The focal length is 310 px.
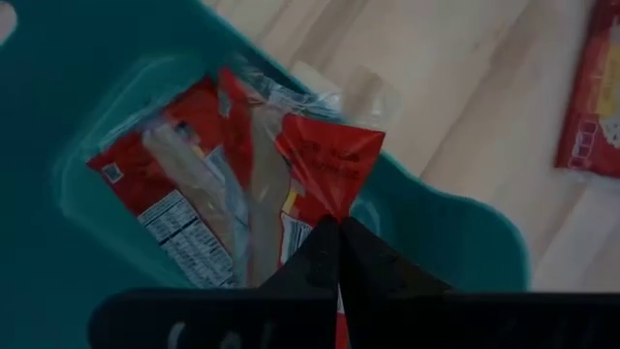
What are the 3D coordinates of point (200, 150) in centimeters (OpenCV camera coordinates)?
(-7.8, -1.9, 21.9)

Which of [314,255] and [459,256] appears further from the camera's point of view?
[459,256]

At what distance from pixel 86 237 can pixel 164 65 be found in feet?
0.427

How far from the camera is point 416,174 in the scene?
0.827ft

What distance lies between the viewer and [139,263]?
8.64 inches

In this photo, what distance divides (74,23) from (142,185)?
102 mm

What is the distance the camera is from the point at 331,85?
23.8cm

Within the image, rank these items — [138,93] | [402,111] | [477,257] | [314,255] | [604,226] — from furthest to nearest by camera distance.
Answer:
[604,226]
[402,111]
[138,93]
[477,257]
[314,255]

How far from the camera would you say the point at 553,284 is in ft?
0.906

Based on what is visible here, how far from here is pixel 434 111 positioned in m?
0.252

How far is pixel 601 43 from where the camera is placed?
0.854 feet

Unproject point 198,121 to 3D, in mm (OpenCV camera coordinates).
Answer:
(-80, -39, 219)

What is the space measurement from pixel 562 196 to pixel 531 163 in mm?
43

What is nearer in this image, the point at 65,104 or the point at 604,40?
the point at 65,104

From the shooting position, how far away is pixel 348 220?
0.099 meters

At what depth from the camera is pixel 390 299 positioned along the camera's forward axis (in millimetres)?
56

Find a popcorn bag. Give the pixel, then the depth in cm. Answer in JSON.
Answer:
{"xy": [325, 167], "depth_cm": 10.9}

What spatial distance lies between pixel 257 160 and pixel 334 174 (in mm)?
40
